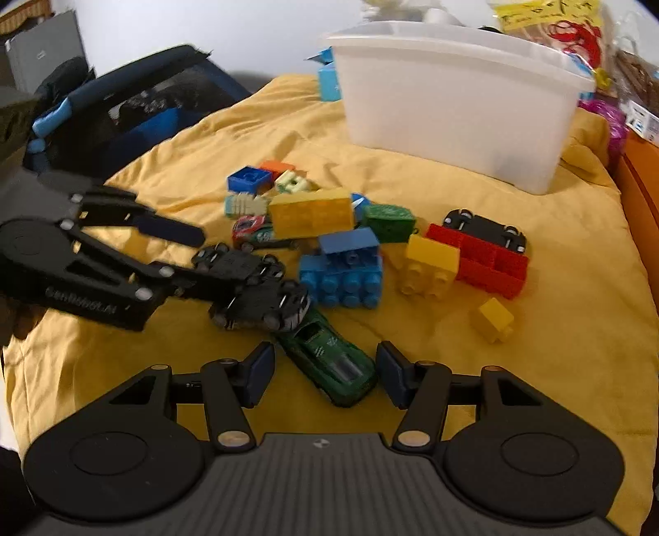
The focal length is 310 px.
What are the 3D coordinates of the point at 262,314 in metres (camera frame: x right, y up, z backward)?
(-0.034, -0.019, -0.157)

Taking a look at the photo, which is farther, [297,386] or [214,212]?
[214,212]

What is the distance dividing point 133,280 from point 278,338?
0.083m

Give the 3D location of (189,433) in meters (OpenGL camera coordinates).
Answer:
(-0.030, -0.033, -0.054)

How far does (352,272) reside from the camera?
172mm

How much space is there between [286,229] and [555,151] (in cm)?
25.0

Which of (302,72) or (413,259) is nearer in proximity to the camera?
(413,259)

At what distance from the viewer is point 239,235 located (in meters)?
0.218

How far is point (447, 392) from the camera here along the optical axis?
7.6cm

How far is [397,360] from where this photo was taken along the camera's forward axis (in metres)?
0.111

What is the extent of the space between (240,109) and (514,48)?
15.61 inches

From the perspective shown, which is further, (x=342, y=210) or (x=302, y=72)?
(x=302, y=72)

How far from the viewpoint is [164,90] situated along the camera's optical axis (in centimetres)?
86.9

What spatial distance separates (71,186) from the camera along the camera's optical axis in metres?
0.147

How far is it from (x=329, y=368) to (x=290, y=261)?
89 mm

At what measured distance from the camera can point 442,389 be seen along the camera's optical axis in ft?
0.255

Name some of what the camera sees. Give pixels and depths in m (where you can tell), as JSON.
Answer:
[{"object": "green toy car", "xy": [329, 354], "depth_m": 0.148}, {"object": "dark bag", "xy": [123, 107]}]

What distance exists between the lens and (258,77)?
886 mm
